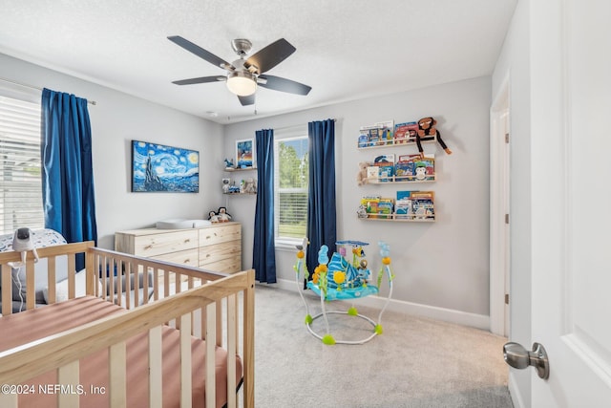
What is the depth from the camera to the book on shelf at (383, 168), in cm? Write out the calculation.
Edge pixels: (383, 154), (383, 181)
Physical span across the view ≈ 29.6 cm
Span in the image = 181 - 154 = 27 px
Focal length ≈ 270 px
Depth = focal length · physical span / span in the image = 270 · 29.6 / 27 = 296.0 cm
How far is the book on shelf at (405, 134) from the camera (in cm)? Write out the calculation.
Edge pixels: (393, 133), (416, 133)
Physical span across the view ≈ 24.2 cm
Span in the image = 416 - 393 = 23 px
Depth = focal length · physical span / span in the image = 270 · 24.2 / 23 = 284.1 cm
